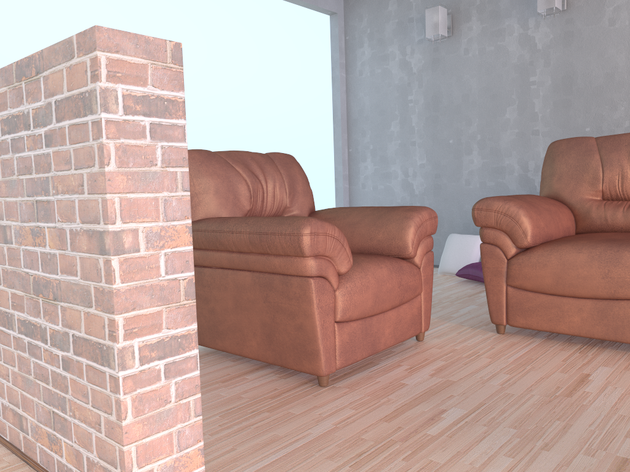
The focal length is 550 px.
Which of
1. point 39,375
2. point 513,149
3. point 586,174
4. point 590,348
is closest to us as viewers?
point 39,375

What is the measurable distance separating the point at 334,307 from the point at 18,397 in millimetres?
1030

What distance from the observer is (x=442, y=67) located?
452 centimetres

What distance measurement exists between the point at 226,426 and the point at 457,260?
292cm

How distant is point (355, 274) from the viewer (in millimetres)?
2083

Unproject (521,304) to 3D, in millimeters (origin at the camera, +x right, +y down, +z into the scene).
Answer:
(943, 313, 2493)

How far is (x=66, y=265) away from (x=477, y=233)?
373cm

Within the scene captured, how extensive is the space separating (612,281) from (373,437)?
1.28 m

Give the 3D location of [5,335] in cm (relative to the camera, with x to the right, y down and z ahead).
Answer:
(-87, 28, 153)

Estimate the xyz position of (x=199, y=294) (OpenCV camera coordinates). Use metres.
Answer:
(-0.49, 0.25, 2.31)

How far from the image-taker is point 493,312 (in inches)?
102

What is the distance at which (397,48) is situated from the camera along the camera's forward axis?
4.79 metres

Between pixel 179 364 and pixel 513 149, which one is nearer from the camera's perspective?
pixel 179 364

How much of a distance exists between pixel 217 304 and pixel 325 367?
0.56 meters

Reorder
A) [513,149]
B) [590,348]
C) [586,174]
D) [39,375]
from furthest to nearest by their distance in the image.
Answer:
[513,149]
[586,174]
[590,348]
[39,375]

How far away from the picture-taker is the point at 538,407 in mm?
1754

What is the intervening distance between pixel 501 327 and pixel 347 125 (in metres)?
3.09

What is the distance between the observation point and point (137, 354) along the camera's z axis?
115 centimetres

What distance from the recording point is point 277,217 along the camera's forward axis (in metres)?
1.99

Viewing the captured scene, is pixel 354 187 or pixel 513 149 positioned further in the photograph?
pixel 354 187

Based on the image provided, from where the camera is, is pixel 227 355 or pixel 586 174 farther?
pixel 586 174

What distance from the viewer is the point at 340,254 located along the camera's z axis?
78.0 inches

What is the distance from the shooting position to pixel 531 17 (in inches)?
158
